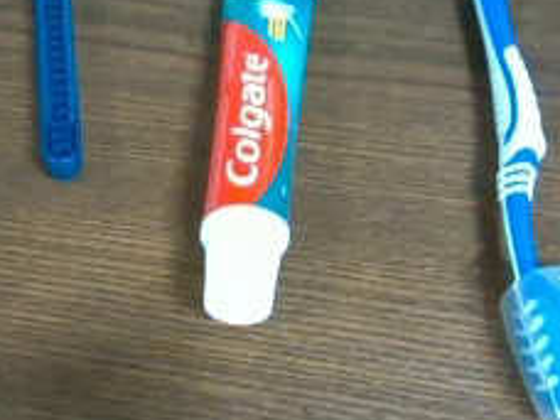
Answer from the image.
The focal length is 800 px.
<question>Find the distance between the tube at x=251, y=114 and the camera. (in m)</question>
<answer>0.214</answer>
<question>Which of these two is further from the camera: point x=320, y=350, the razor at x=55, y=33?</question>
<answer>razor at x=55, y=33</answer>
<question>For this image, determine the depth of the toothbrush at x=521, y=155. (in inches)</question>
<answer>9.1</answer>
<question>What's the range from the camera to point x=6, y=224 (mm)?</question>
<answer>207</answer>
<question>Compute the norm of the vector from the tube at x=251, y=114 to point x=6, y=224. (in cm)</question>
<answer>7.2</answer>
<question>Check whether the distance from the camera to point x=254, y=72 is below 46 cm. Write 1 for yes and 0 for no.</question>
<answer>1</answer>
